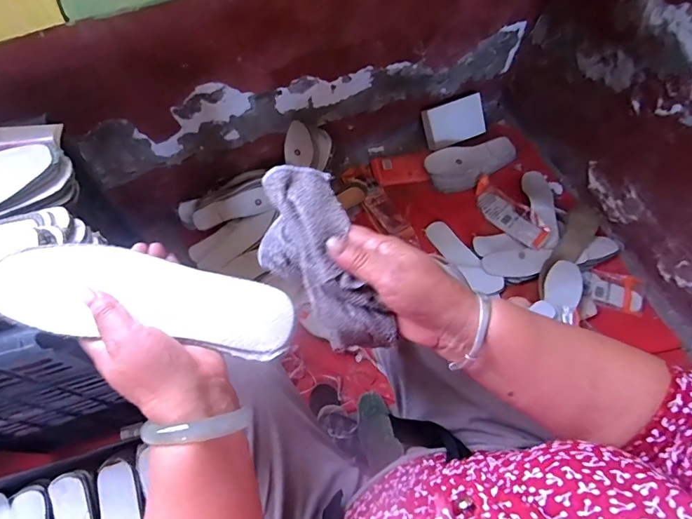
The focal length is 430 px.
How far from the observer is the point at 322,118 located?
39.01 inches

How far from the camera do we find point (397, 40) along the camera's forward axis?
0.893 metres

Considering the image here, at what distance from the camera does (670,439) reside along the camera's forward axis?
0.311 meters

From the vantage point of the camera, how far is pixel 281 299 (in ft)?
1.115

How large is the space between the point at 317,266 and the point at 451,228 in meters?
0.761

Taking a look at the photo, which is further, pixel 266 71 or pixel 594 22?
pixel 594 22

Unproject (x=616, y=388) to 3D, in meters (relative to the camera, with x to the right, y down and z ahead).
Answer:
(0.188, 0.090, 0.311)

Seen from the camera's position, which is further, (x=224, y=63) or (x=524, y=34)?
(x=524, y=34)

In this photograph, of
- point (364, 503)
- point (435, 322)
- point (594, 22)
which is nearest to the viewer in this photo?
point (435, 322)

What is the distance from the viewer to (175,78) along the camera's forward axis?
0.748 metres

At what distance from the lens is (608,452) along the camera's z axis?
28.9cm

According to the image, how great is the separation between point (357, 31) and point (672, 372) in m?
0.755

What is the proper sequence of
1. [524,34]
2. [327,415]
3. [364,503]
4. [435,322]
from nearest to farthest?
[435,322] < [364,503] < [327,415] < [524,34]

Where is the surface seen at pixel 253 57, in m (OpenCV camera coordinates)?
(-0.171, -0.369, 0.775)

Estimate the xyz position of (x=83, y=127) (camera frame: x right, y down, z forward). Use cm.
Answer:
(-46.5, -23.3, 73.2)

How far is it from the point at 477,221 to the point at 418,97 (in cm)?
34.2

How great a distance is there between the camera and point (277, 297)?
0.340m

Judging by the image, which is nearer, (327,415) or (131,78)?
(131,78)

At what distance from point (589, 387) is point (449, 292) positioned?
0.116 metres

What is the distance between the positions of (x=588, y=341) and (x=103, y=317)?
35.6cm

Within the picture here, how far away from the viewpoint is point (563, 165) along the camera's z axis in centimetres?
109.2

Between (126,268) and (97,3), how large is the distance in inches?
19.52

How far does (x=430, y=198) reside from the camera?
3.458ft
